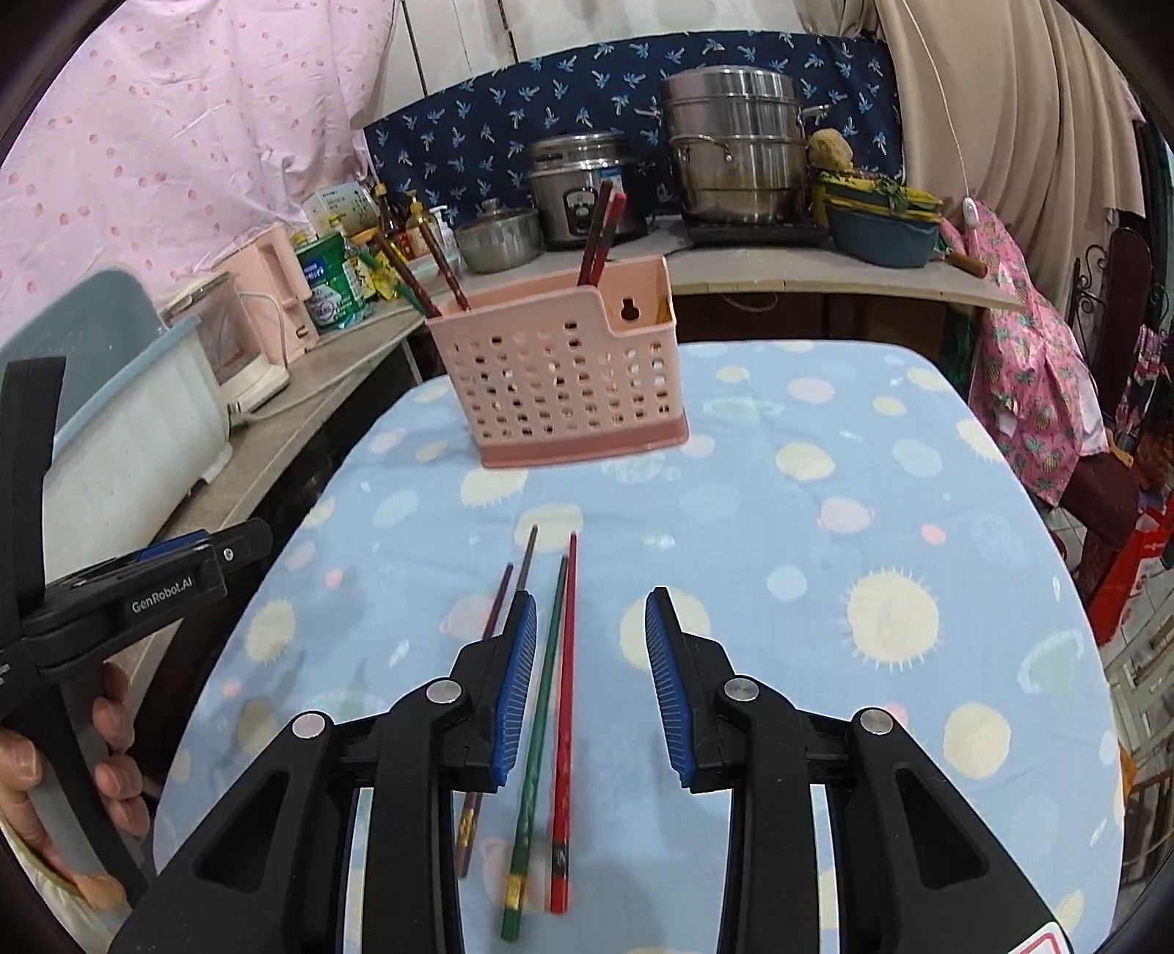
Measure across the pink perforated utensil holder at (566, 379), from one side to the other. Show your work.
Real size ≈ 15.8 cm
Edges: (544, 276), (576, 461)
Size in pixels = √((576 − 544)² + (461 − 276)²) = 188 px
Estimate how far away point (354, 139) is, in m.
0.85
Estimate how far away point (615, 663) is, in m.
0.24
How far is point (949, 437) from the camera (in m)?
0.31
